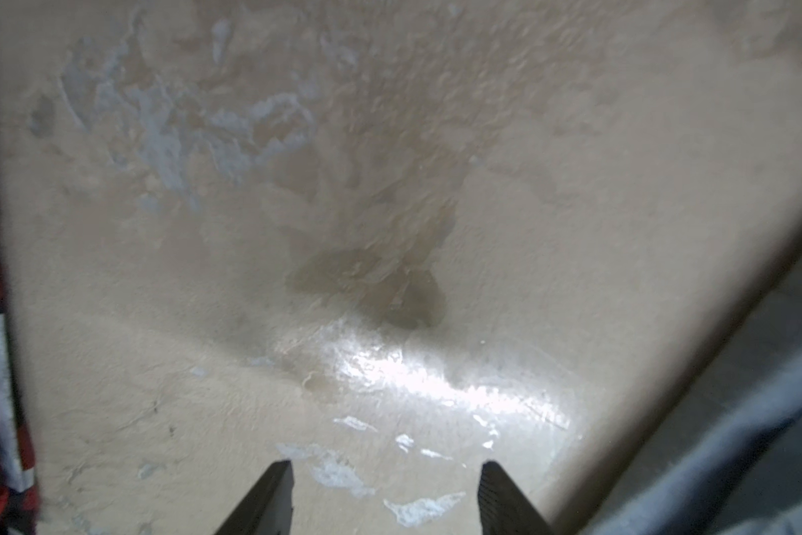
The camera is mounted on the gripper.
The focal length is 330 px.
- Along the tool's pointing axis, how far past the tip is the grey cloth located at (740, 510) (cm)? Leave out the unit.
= 0.6
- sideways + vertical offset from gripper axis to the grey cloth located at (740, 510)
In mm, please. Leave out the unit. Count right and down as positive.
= [120, 23]
